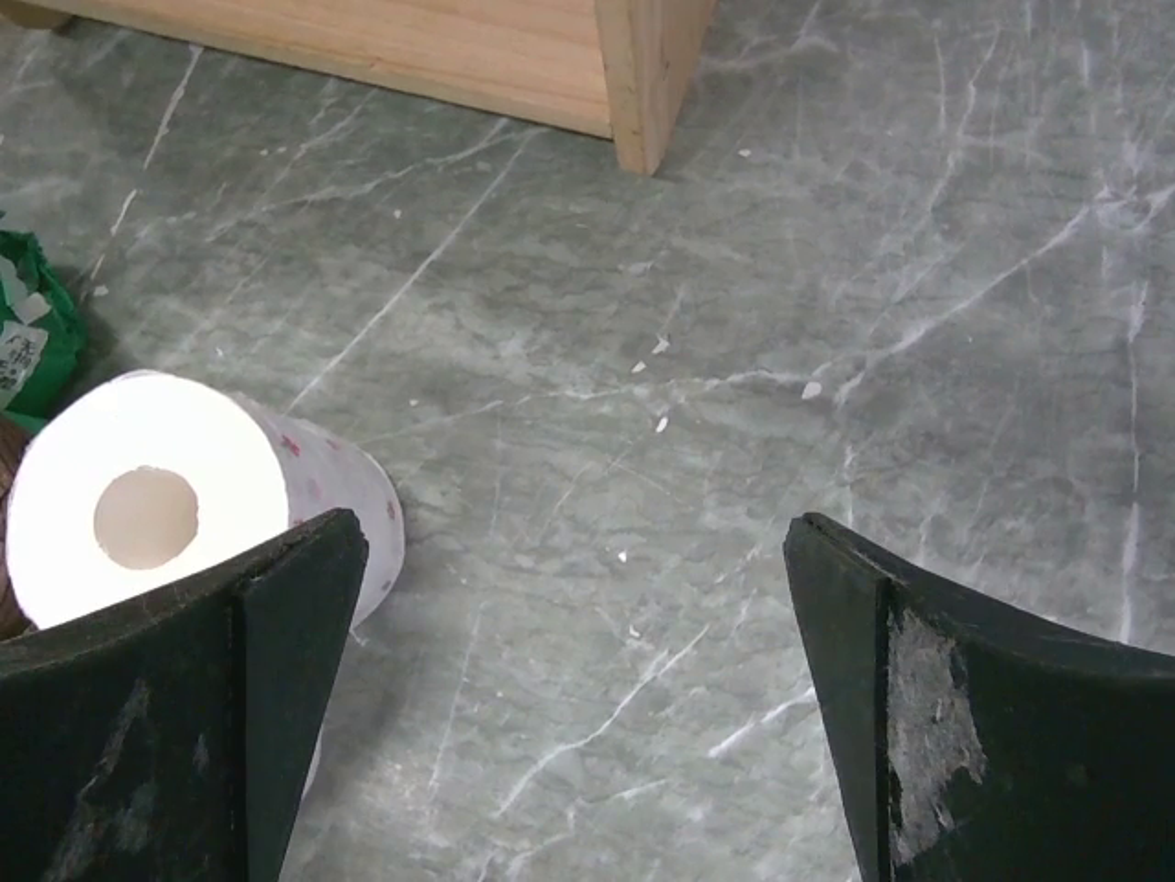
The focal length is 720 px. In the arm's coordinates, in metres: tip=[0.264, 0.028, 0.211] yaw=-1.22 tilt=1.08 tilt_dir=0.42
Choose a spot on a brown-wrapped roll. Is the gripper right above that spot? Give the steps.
Brown-wrapped roll: at (13, 440)
Going straight down, the gripper lands at: (644, 550)
Error right in the picture ≈ -0.241 m
Error up in the picture ≈ 0.038 m
Picture right, in the arm's axes = (cos(yaw), sin(yaw)) = (cos(-1.22), sin(-1.22)) = (0.344, -0.939)
Picture up, in the arm's axes = (-sin(yaw), cos(yaw)) = (0.939, 0.344)
Move = error right × picture right + error up × picture up = -0.241 × (0.344, -0.939) + 0.038 × (0.939, 0.344) = (-0.047, 0.239) m
Goal = tip + move = (0.264, 0.028) + (-0.047, 0.239) = (0.217, 0.267) m
Distance to move = √((-0.047)² + 0.239²) = 0.244 m
Lined up (within 0.02 m)? 0.244 ≥ 0.02, so no
